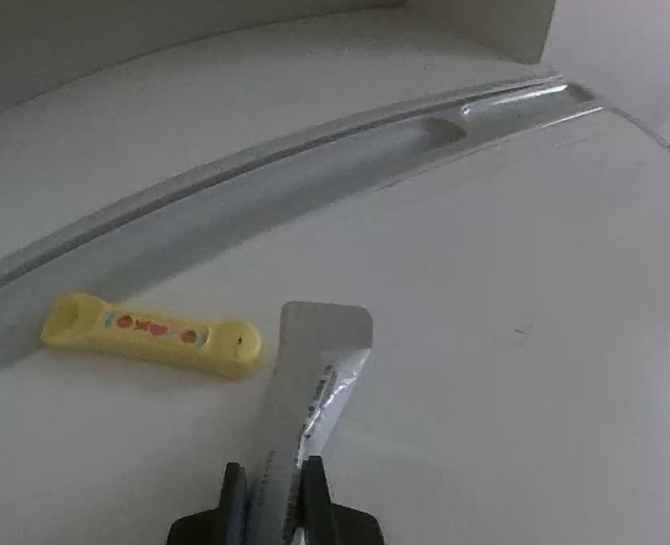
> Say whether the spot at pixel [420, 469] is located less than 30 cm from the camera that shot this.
Yes
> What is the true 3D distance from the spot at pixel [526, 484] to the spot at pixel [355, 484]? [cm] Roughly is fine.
7 cm
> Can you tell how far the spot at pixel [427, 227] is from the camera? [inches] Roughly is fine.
10 in
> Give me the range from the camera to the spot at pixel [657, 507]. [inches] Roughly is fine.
6 in
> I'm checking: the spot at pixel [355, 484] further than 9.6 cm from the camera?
Yes
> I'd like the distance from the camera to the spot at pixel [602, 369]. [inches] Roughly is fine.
8 in
